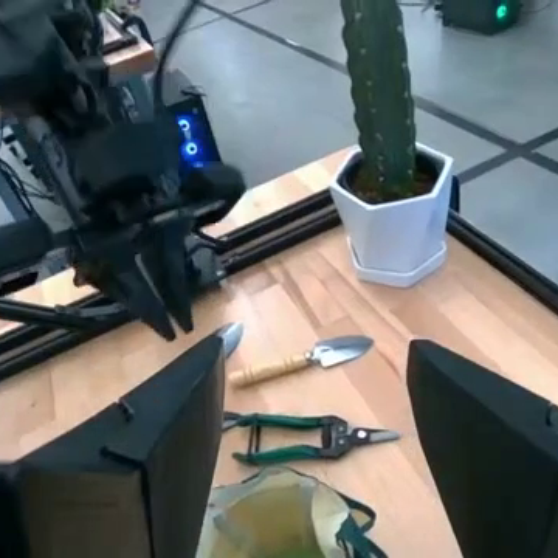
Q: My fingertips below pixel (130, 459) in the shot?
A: no
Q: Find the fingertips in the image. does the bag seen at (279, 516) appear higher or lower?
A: lower
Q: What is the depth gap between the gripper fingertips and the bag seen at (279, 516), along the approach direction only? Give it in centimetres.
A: 18.2 cm
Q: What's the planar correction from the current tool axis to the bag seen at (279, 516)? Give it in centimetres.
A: left 0.8 cm / down 23.5 cm
